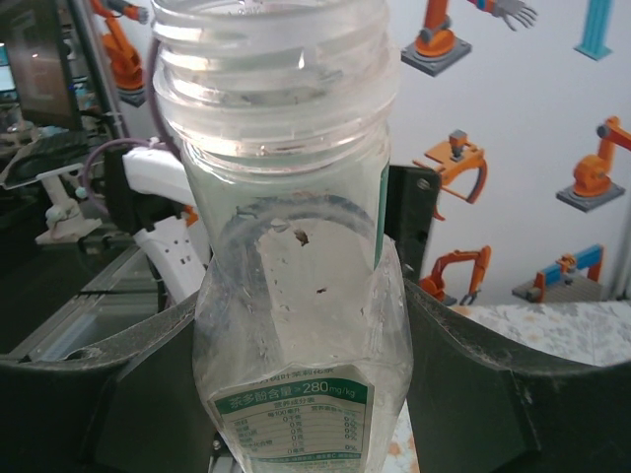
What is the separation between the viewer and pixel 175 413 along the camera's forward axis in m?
0.088

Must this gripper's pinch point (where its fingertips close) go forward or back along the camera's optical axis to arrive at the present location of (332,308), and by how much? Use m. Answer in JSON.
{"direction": "back", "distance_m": 0.048}

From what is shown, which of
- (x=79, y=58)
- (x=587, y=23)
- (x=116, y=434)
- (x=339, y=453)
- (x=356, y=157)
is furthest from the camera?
(x=79, y=58)

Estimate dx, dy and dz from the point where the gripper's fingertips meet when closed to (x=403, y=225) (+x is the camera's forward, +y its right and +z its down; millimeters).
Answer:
(88, 55, -25)

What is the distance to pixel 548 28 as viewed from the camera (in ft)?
2.124

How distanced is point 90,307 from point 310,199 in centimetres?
106.8

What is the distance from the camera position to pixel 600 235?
804 mm

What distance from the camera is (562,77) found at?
2.225 ft

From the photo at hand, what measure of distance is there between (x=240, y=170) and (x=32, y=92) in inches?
33.58

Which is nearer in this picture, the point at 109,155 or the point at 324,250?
the point at 324,250

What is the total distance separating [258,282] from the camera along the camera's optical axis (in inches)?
4.00

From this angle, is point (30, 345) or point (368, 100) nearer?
point (368, 100)

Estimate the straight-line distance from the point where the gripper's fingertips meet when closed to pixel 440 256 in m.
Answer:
0.764

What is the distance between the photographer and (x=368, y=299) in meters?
0.105

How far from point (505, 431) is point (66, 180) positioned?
1606 millimetres

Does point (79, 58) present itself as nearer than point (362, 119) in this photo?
No

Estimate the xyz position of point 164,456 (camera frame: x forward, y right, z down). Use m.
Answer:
(0.083, -0.033, 0.048)

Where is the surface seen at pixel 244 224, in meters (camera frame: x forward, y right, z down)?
(0.096, -0.018, -0.003)

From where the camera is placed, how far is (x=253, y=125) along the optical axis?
78 mm

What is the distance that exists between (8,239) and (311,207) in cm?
283.3

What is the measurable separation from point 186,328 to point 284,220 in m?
0.036

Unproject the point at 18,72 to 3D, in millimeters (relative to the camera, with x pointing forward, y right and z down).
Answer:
(748, -582, -316)

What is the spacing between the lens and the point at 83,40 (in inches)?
27.81

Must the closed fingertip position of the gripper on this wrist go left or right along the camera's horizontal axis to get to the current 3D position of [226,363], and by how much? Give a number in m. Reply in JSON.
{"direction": "left", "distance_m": 0.022}

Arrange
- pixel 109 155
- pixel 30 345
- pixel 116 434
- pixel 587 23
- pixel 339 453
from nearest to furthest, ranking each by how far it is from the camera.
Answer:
pixel 116 434
pixel 339 453
pixel 109 155
pixel 587 23
pixel 30 345

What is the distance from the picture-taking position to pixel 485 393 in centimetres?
6.8

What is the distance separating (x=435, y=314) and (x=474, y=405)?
3.2 cm
